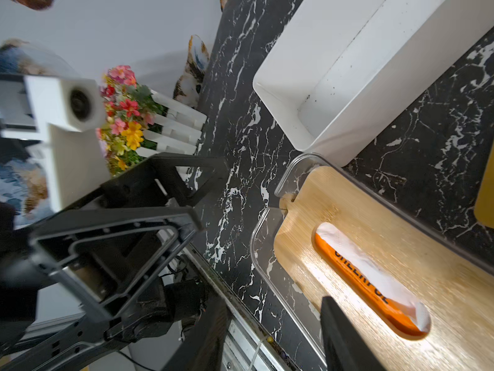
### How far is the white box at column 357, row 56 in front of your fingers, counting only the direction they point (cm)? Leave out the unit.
25.9

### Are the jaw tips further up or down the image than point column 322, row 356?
up

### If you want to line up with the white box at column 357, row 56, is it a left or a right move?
right

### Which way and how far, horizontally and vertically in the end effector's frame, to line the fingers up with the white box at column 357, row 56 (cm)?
10.9 right, 11.1 up

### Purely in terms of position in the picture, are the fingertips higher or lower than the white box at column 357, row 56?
lower

